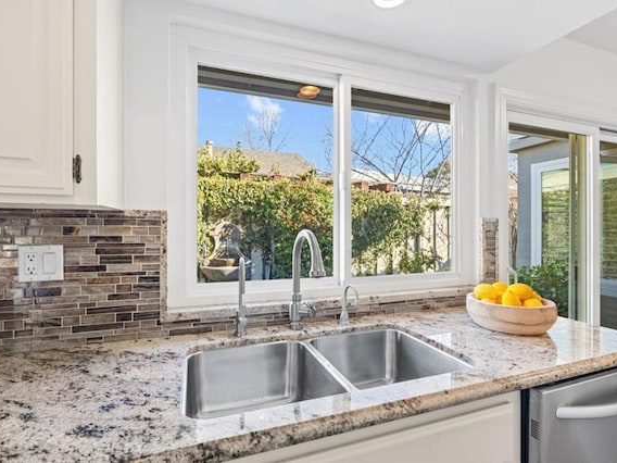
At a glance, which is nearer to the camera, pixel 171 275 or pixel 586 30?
pixel 171 275

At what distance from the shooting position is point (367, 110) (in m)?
1.80

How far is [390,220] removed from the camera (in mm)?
1836

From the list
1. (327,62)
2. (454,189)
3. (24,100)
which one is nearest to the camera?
(24,100)

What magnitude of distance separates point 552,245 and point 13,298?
2.66 metres

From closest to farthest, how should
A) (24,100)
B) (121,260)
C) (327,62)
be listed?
(24,100) < (121,260) < (327,62)

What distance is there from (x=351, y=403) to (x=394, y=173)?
1.26m

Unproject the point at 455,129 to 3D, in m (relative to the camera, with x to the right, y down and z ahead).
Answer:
(0.79, -0.55, 1.97)

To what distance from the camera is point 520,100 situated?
200cm

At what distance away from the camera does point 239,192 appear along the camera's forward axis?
1569 mm

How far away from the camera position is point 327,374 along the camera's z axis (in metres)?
1.12

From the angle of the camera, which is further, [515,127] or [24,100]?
[515,127]

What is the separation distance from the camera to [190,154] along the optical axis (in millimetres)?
1487

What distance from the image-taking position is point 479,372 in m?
1.01

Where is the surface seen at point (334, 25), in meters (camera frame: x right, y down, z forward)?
(0.11, -0.86, 1.54)

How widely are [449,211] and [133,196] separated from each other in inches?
59.8

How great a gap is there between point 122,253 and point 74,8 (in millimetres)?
739

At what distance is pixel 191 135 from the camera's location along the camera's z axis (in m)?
1.49

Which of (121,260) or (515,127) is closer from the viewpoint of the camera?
(121,260)

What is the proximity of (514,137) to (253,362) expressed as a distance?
1880 millimetres

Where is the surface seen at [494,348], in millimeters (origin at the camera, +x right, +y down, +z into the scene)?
(612, 383, 1199)

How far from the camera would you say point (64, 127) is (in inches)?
37.6

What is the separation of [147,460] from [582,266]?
267 centimetres
